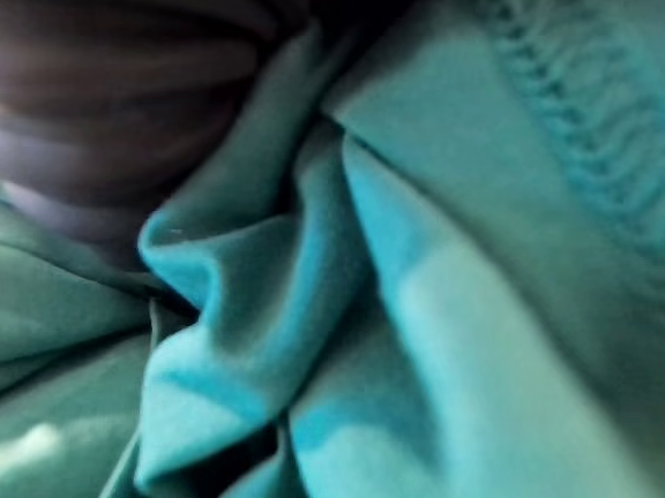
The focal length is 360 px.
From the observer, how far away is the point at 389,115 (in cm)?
6.6

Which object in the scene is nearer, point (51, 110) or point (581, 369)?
point (581, 369)

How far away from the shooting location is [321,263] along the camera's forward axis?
0.066m

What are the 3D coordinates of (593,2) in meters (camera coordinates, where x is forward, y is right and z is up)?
(0.056, 0.038, 0.036)

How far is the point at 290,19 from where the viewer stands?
0.071 m

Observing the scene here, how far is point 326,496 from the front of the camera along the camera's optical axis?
60mm

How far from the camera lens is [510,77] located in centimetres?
6.0

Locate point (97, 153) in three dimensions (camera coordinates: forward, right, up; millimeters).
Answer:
(81, -54, 22)

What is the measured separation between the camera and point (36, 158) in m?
0.080

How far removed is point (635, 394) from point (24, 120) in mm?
122

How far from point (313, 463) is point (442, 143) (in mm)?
59

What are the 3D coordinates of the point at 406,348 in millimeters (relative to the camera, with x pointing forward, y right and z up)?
(63, 13, -17)

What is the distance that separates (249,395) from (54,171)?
6.8 centimetres

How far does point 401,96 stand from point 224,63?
34 millimetres

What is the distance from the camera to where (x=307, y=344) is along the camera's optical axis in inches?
2.57

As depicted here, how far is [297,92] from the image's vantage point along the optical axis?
0.068 m

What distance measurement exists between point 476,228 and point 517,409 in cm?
2.7

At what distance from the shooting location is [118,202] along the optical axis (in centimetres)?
8.6

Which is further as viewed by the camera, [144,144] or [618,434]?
[144,144]

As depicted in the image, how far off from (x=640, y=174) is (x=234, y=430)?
7.5 centimetres
